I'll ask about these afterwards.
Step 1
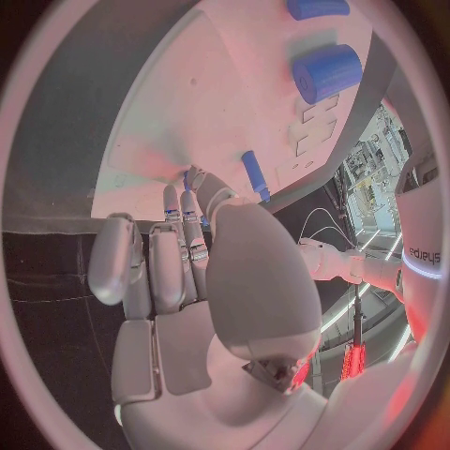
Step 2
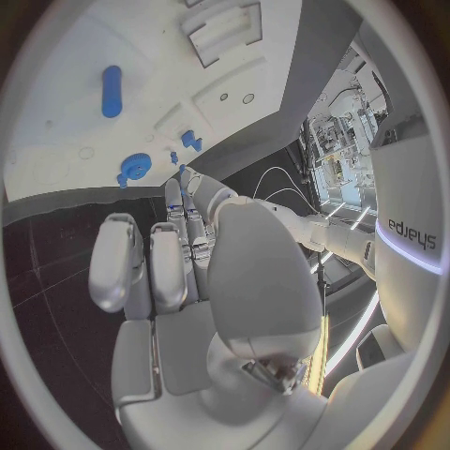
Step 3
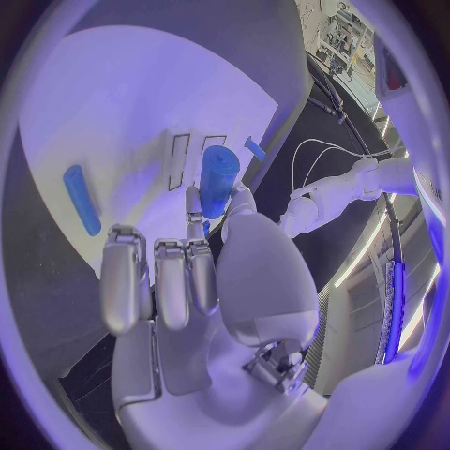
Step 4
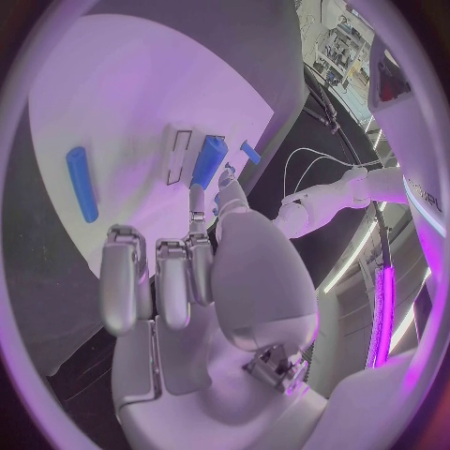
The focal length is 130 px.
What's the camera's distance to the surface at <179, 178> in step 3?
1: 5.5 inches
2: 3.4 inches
1: 5.5 inches
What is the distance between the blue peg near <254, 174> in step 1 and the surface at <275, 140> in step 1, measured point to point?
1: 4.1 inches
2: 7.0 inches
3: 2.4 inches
3: 2.4 inches
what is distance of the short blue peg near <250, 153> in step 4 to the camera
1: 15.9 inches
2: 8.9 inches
2: 8.9 inches
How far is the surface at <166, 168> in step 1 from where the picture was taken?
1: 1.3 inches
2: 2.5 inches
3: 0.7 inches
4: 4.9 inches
4: 4.9 inches
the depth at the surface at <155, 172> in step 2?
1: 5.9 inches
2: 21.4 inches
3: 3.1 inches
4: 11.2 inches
4: 11.2 inches
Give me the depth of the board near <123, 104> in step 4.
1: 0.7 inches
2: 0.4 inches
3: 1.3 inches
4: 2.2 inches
4: 2.2 inches
